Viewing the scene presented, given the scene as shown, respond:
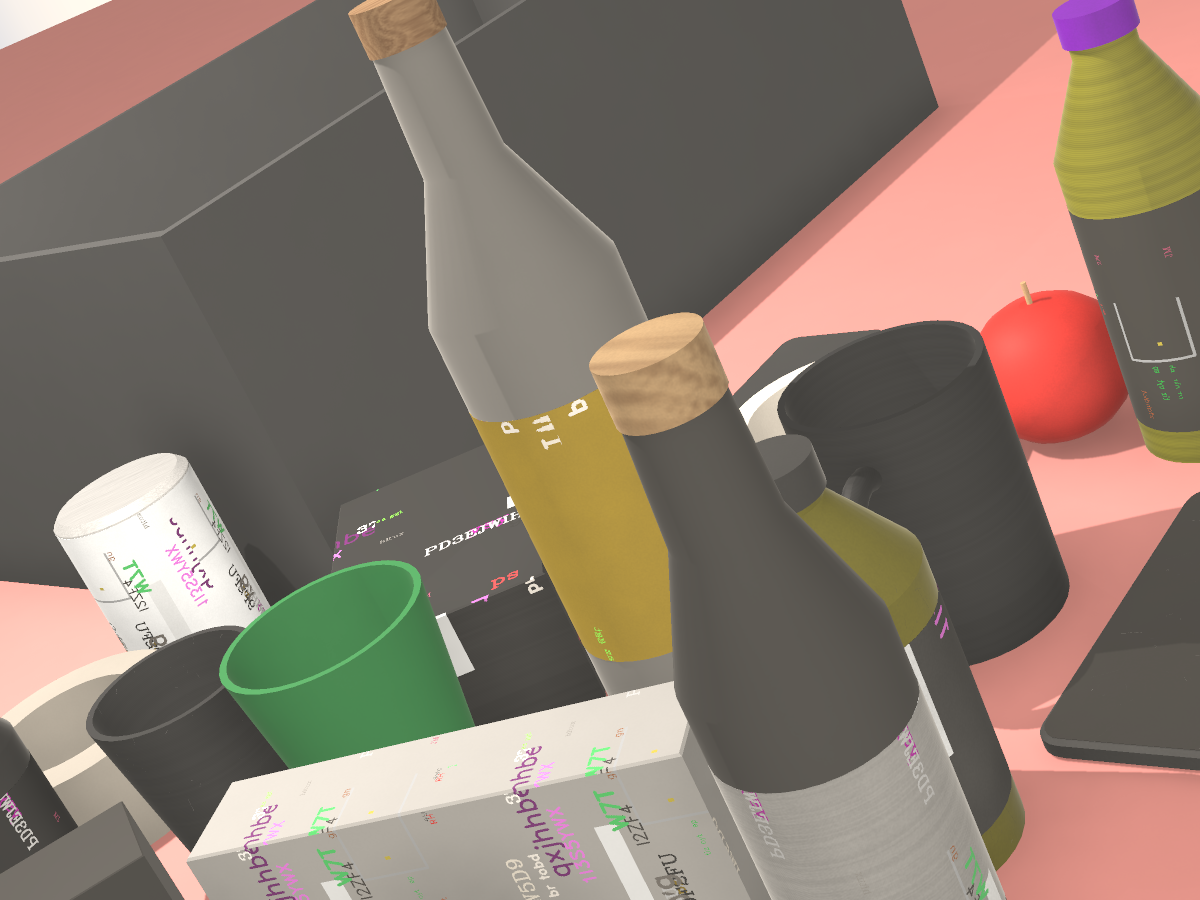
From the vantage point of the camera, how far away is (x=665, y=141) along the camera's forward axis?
1100 millimetres

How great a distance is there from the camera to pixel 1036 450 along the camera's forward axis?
2.668 feet

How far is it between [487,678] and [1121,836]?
284 mm

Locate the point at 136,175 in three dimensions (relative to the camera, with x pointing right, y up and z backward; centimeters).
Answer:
(-32.4, 19.2, -129.3)

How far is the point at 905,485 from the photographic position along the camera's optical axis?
65.9 centimetres

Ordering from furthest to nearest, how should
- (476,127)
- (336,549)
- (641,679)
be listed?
(336,549)
(641,679)
(476,127)

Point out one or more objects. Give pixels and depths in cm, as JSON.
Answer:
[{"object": "mug", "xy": [938, 471], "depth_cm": 65.8}]

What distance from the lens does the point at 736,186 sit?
45.10 inches

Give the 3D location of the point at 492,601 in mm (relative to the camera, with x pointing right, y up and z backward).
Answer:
(-44, -62, -754)

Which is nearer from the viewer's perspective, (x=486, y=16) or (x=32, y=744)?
(x=32, y=744)

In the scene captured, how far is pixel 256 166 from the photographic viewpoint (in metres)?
1.364

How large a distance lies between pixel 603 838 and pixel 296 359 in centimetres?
41.8

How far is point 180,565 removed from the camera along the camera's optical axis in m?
0.909

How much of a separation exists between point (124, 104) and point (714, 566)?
284.5 centimetres

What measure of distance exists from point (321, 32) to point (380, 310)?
0.527m

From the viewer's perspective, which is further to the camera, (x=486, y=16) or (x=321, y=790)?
(x=486, y=16)

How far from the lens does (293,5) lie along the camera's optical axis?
11.042ft

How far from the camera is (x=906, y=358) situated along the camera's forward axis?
71.9 centimetres
